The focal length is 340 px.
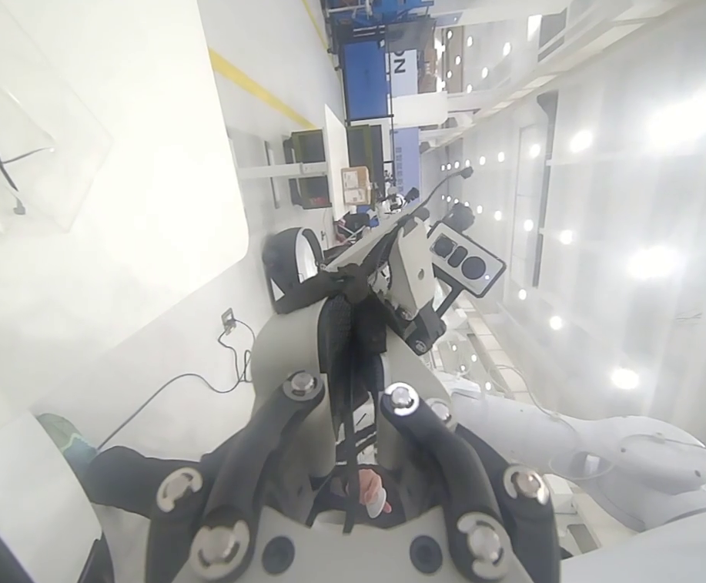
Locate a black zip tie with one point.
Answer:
(349,438)

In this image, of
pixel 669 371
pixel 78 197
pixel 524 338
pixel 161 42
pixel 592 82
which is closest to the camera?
pixel 78 197

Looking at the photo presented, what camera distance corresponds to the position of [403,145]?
599.5 cm

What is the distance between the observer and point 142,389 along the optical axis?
122.5cm

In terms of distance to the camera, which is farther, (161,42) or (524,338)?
(524,338)

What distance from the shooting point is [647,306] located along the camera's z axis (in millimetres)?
3828

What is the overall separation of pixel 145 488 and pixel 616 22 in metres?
6.131

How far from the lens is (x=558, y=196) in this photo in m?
5.208

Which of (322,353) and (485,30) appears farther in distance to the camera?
(485,30)

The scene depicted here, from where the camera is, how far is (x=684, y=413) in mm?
3388

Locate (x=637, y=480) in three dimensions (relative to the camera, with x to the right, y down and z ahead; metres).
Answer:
(0.346, 0.231, 0.396)

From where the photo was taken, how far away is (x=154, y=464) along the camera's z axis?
84.0 centimetres

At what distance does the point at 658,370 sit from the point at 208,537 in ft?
16.412

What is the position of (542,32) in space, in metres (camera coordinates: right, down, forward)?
(2.789, -3.770, 5.226)

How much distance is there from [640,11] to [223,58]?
15.872 feet

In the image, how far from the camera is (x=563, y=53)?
4.762 metres

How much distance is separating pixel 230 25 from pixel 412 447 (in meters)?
2.780

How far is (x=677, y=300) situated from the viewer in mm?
3549

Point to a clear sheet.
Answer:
(58,114)
